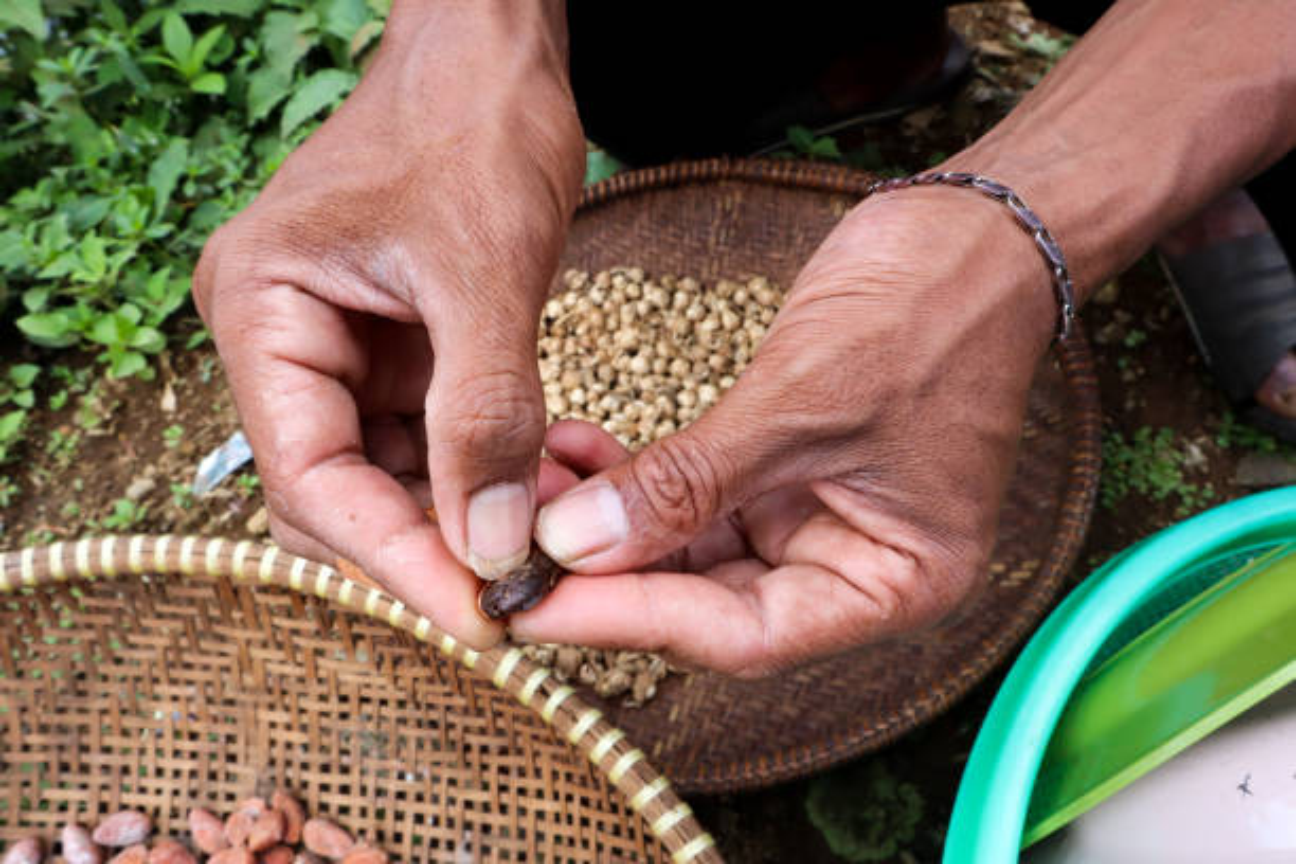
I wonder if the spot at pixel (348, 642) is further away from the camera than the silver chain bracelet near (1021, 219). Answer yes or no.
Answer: yes
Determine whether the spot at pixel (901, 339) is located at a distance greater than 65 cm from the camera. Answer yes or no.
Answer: no
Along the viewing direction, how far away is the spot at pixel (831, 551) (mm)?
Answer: roughly 372 mm
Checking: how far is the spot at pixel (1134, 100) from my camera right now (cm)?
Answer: roughly 37.8 cm
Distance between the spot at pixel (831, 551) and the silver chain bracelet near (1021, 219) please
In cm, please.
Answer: roughly 11.2 cm
